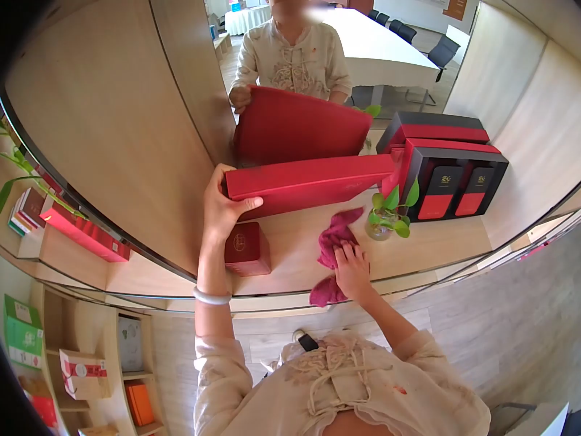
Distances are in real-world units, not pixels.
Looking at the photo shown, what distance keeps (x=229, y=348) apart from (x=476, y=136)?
32.16 inches

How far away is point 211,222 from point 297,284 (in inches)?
11.47

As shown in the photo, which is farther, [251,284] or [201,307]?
[251,284]

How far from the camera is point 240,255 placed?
472mm

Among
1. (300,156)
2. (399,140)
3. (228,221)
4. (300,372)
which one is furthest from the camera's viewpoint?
(300,156)

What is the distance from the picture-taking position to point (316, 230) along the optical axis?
0.615 metres

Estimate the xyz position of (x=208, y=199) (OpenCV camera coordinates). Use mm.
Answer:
(-130, -29, 334)

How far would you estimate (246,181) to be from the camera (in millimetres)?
342

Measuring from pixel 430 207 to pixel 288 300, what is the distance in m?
0.932

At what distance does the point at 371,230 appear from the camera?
0.573 metres

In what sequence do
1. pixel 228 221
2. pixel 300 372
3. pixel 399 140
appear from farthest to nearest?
1. pixel 399 140
2. pixel 228 221
3. pixel 300 372

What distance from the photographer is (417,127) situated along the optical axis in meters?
0.464

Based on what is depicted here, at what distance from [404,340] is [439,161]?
0.418 m

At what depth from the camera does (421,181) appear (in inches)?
19.03

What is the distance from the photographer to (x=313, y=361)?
0.292 meters

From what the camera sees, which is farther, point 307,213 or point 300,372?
point 307,213

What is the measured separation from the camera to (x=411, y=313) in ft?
4.358

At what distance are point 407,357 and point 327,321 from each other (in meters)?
0.997

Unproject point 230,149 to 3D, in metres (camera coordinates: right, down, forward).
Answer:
(-0.185, -0.204, 0.634)

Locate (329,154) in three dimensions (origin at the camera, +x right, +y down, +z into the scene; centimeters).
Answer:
(10.3, -17.3, 58.6)

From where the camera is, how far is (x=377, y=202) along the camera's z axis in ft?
1.448

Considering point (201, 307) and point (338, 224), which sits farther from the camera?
point (338, 224)

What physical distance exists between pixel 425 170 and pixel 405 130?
0.111 meters
